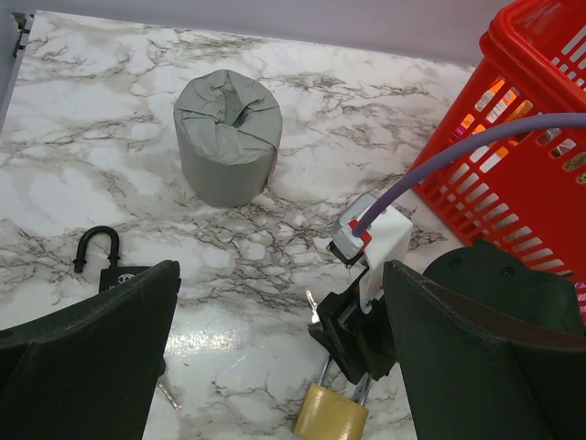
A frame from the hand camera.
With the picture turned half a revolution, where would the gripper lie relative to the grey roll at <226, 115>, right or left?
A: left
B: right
A: left
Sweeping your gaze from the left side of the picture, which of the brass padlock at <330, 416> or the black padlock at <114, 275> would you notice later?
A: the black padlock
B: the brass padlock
B: the brass padlock
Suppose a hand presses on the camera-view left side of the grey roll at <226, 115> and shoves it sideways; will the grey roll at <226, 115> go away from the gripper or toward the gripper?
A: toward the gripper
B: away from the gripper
A: toward the gripper
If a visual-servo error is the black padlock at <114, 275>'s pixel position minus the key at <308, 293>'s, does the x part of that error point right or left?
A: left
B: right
A: left
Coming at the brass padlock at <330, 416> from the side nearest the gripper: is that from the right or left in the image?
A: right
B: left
B: left
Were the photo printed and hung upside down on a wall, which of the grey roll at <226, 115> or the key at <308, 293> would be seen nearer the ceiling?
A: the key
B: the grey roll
A: the key
